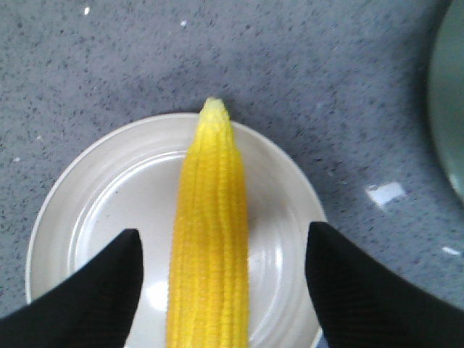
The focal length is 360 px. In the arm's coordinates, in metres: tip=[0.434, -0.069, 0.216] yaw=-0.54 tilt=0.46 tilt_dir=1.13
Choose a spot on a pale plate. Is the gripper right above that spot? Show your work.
Pale plate: at (119, 186)
Spot straight below the gripper: (228, 222)
Gap right in the image ≈ -0.077 m
Gap up in the image ≈ 0.020 m
Image right, in the arm's axes = (cos(yaw), sin(yaw)) = (cos(-0.54), sin(-0.54)) = (0.858, -0.514)
Image up, in the arm's axes = (-sin(yaw), cos(yaw)) = (0.514, 0.858)
Move = gap right × image right + gap up × image up = -0.077 × (0.858, -0.514) + 0.020 × (0.514, 0.858) = (-0.056, 0.057) m
New position = tip + move = (0.434, -0.069) + (-0.056, 0.057) = (0.378, -0.012) m
Distance to move = √((-0.056)² + 0.057²) = 0.080 m
Lined up (within 0.02 m)? 0.080 ≥ 0.02, so no
